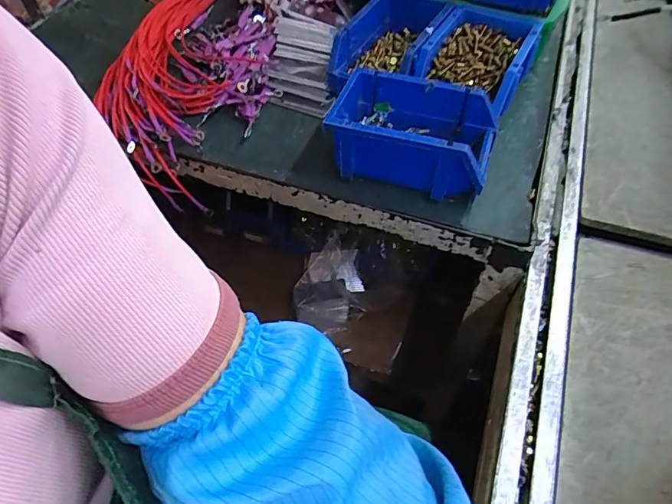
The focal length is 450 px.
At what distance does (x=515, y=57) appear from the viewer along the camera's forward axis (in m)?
0.50

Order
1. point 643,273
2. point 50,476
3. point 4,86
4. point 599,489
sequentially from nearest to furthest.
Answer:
point 4,86 → point 50,476 → point 599,489 → point 643,273

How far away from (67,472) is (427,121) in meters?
0.45

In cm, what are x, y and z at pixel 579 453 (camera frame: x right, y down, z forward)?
(18.2, 15.1, 33.5)

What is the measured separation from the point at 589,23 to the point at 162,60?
654 millimetres

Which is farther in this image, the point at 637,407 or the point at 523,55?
the point at 523,55

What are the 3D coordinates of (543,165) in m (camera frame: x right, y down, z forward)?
(0.239, -0.099, 0.518)

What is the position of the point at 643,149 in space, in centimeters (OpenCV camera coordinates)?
(35.6, -11.8, 52.0)

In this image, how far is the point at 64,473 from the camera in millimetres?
182

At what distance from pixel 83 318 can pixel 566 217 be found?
0.46 metres

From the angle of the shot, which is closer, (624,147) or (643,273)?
(643,273)

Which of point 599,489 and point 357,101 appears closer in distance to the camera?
point 599,489

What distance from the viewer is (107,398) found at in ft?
0.58

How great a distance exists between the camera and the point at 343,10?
0.65 m

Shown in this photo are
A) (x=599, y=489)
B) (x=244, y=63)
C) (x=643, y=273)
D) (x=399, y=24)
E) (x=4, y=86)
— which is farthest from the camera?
(x=399, y=24)

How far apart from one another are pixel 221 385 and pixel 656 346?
376mm

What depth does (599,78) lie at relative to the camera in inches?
24.73

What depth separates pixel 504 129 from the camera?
1.785ft

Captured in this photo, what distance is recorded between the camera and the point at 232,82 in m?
0.55

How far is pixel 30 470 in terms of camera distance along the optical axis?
166 mm

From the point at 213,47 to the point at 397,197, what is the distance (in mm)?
339

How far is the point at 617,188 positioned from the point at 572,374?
242mm

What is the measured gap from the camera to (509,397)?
0.36m
